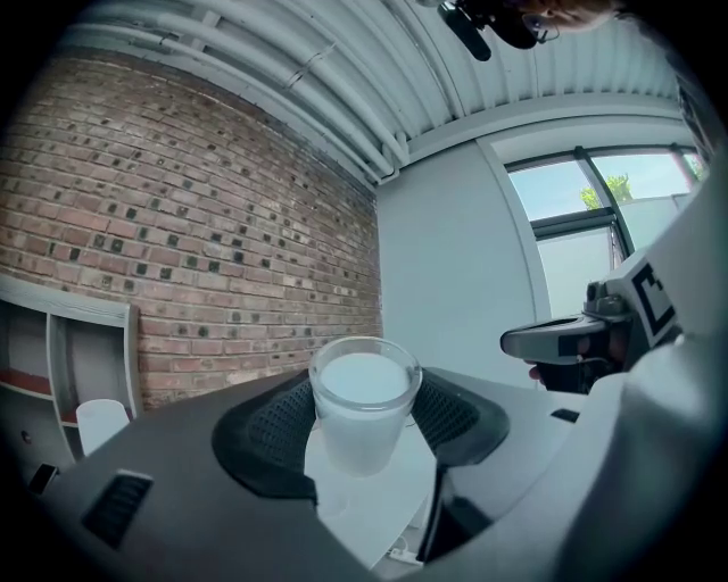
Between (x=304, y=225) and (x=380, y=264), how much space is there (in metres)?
0.75

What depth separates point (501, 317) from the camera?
2.847ft

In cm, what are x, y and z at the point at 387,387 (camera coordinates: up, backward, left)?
(-4.6, -7.3, -1.1)

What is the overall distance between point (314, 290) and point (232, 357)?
0.48m

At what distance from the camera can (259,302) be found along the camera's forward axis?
2.092ft

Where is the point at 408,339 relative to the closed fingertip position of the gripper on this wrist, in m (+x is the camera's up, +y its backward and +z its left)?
(-0.317, -1.099, -0.325)

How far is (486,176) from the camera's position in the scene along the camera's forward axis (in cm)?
99.0

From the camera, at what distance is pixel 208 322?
47.2 centimetres

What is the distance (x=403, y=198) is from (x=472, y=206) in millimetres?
598

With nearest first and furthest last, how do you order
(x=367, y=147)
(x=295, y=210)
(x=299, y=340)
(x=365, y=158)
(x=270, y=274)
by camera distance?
(x=270, y=274) → (x=299, y=340) → (x=295, y=210) → (x=367, y=147) → (x=365, y=158)

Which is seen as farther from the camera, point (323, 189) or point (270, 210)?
point (323, 189)

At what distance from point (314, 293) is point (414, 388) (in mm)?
846

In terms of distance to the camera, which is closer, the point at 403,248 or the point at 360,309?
the point at 360,309

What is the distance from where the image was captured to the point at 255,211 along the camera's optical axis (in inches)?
25.66

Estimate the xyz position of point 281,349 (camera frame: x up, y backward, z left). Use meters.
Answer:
(-0.262, -0.679, 0.353)

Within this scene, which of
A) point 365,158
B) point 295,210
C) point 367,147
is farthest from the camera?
point 365,158

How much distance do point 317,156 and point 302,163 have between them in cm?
20.3

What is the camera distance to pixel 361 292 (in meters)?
1.18

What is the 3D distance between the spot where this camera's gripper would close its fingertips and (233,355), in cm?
66.4

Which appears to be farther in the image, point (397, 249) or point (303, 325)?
point (397, 249)

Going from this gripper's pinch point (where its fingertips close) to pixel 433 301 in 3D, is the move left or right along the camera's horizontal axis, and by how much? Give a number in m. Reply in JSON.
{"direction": "right", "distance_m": 0.482}

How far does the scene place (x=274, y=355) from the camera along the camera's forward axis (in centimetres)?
65.0

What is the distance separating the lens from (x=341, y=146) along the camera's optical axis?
1.00 m

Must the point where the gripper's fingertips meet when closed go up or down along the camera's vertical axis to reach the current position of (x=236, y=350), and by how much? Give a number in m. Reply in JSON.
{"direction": "down", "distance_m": 0.176}

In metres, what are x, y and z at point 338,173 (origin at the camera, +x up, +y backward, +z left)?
(0.885, -1.164, 0.191)

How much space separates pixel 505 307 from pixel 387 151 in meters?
1.48

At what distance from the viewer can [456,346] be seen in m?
1.00
